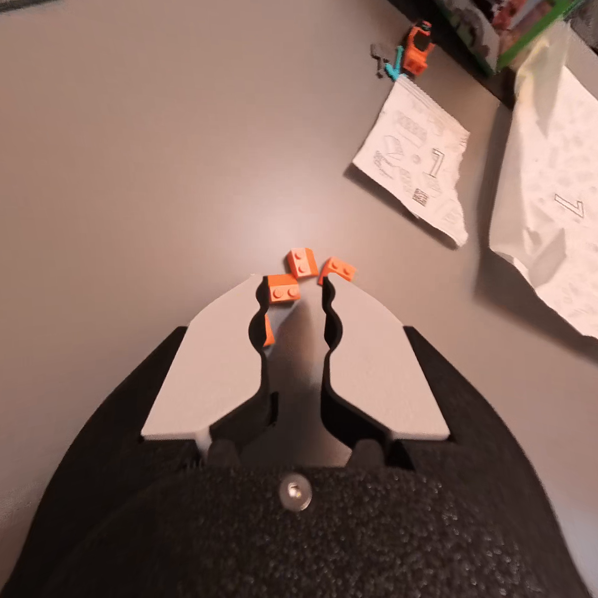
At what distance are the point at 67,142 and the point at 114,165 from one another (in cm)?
2.3

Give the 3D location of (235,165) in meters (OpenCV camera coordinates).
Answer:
(-0.037, -0.078, 0.163)

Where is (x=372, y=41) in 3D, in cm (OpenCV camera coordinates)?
(5.7, -20.1, 21.6)

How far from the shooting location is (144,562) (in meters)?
0.042

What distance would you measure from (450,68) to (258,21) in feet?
0.551

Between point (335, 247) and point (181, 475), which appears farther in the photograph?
point (335, 247)

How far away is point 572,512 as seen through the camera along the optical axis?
0.196m

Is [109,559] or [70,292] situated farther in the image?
[70,292]

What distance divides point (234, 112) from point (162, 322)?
0.132 metres

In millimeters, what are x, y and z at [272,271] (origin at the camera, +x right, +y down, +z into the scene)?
(-15, -16, 159)

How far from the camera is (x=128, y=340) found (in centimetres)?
13.1

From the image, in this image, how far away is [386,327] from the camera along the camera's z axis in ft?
0.309

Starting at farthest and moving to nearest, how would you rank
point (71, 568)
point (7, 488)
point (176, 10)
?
1. point (176, 10)
2. point (7, 488)
3. point (71, 568)

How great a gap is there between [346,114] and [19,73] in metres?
0.182

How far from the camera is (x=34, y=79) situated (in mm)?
136

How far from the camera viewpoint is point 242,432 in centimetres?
7.1

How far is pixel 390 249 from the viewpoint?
0.187 metres

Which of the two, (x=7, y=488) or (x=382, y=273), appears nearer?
(x=7, y=488)

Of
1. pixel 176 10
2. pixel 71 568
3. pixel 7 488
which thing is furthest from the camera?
pixel 176 10

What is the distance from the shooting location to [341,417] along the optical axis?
0.071 m

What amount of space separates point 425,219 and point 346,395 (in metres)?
0.165

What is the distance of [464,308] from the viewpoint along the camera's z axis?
0.198m

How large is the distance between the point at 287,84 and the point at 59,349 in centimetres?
20.1
